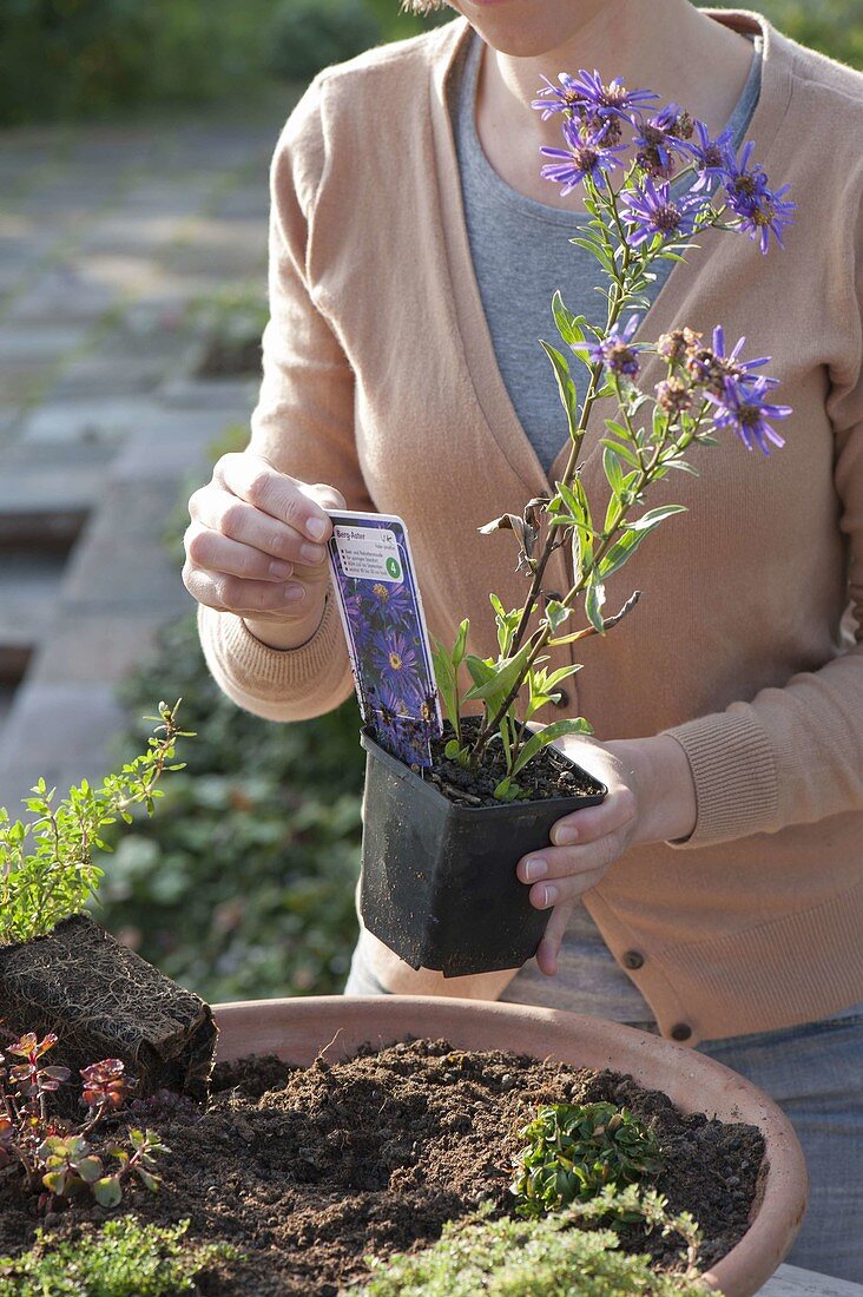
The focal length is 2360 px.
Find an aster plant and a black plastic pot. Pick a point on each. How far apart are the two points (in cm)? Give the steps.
Aster plant: pixel (610, 366), depth ≈ 93.2 cm
Black plastic pot: pixel (450, 868), depth ≈ 101.9 cm
Difference in the image plane ≈ 21.6 cm
Depth difference = 101.9 - 93.2 = 8.7 cm
Distance = √(difference in the image plane² + depth difference²) = √(21.6² + 8.7²) = 23.3 cm
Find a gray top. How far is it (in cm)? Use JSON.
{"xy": [515, 328], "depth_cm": 126.0}
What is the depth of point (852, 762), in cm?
119.3
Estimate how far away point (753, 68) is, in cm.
125.8
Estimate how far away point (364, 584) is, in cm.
103.1
